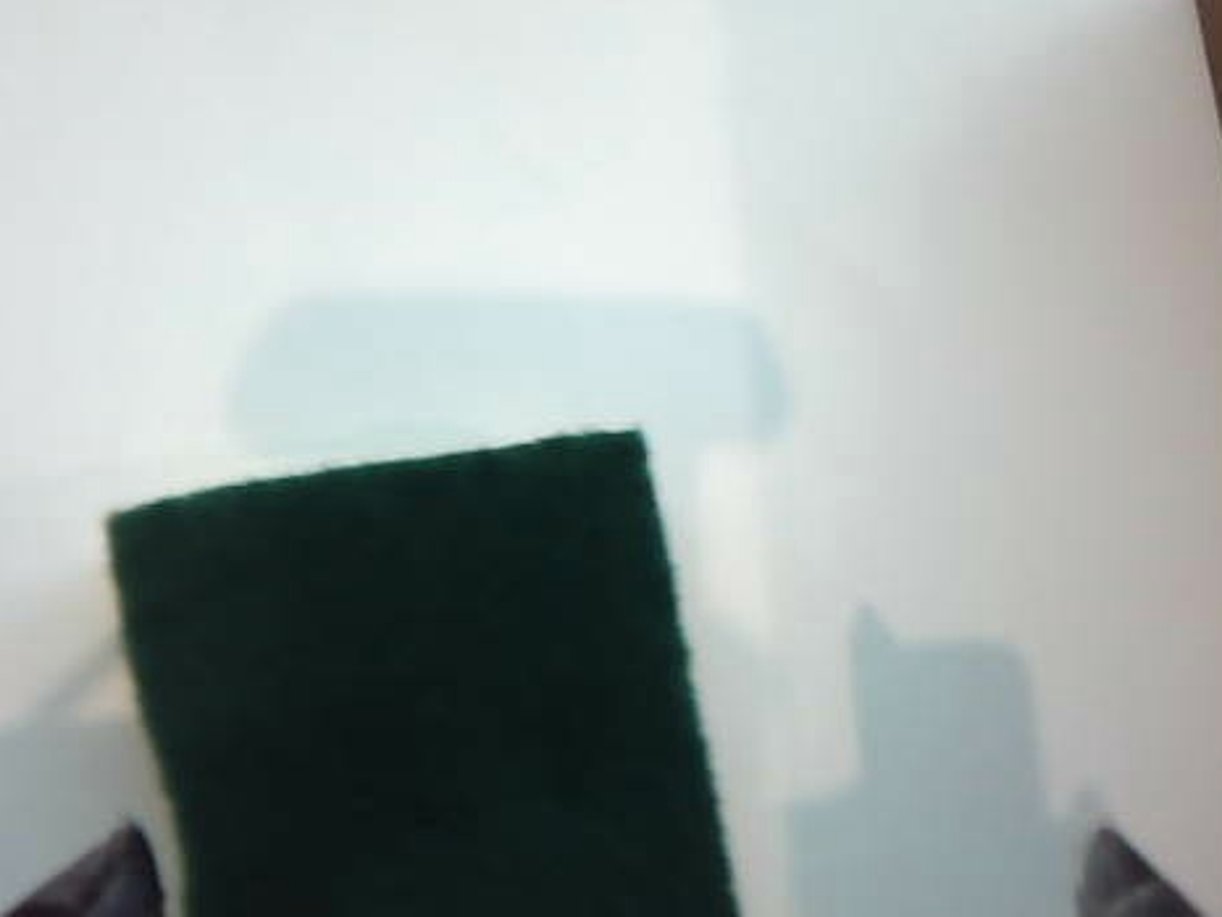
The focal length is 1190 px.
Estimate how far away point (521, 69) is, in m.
0.211
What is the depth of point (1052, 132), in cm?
25.7
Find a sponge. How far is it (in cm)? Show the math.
Location: (413, 687)
Edge pixels: (175, 807), (694, 719)
Span in pixels = sqrt((694 - 175)^2 + (807 - 719)^2) = 526 px
Real span: about 6.4 cm
Depth = focal length * real span / span in pixels = 1190 * 6.4 / 526 = 14.5 cm
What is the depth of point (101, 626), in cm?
16.3
